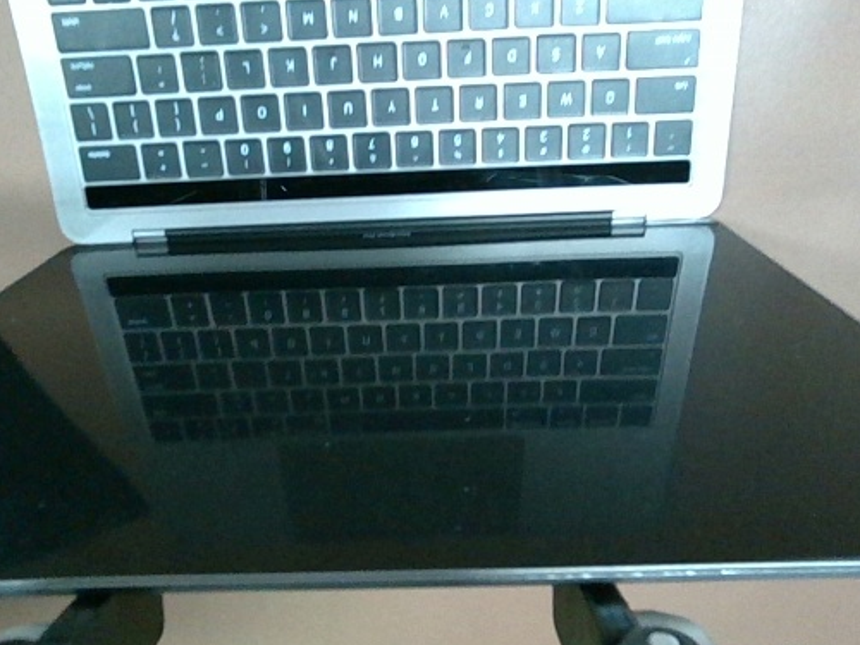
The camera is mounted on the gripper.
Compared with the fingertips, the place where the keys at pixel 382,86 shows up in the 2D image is higher.
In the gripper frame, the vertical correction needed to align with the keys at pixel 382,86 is 14 cm up.
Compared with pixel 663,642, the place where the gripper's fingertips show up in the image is higher.
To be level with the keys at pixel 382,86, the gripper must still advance 13 cm.
